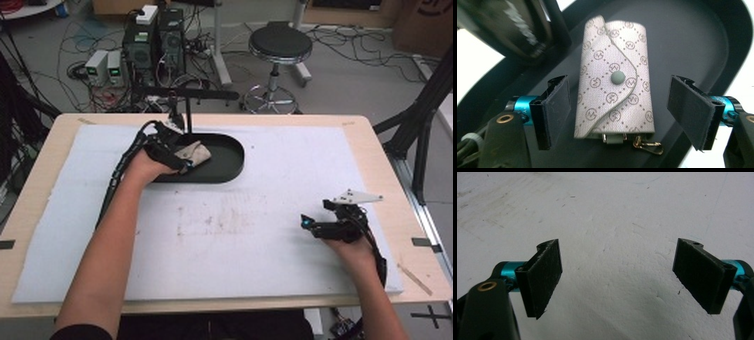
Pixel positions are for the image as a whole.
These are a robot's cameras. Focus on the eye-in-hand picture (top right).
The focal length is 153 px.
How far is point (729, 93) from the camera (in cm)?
14.0
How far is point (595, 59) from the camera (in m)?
0.12
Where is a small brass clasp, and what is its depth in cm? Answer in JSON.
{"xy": [648, 145], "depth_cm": 12.7}
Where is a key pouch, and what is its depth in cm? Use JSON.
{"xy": [614, 81], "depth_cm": 11.3}
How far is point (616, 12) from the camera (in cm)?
17.9
